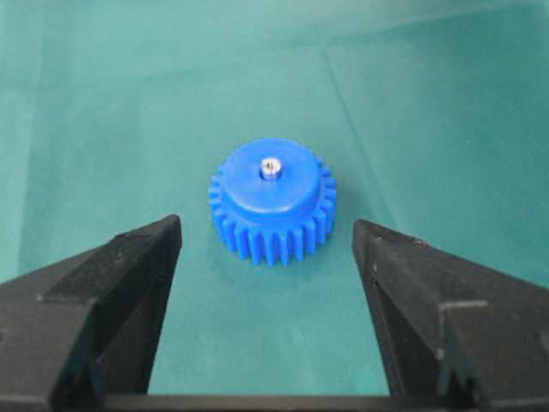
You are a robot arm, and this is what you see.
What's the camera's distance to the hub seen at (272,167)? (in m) Roughly 0.333 m
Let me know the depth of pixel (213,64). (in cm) Roughly 46.7 cm
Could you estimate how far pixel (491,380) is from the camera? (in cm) Roughly 8.2 cm
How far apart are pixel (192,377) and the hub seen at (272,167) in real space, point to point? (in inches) Roughly 5.0 in
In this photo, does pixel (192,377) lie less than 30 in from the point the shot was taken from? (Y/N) Y
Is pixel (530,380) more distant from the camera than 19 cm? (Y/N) N
